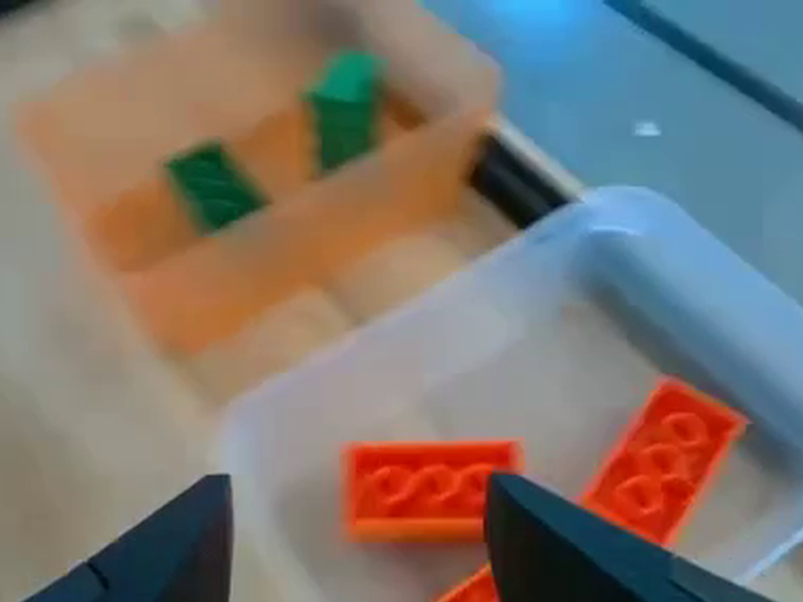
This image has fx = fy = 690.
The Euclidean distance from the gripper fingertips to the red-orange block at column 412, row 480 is 14.2 centimeters.
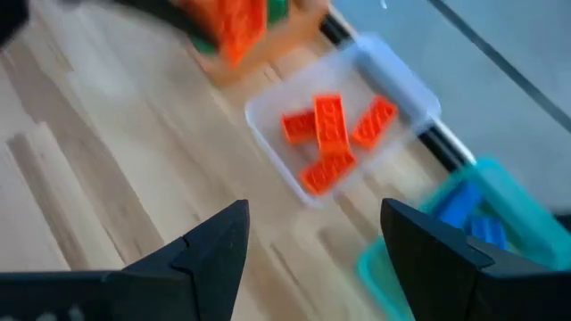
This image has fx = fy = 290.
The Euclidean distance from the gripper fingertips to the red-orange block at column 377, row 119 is 27.4 centimeters.
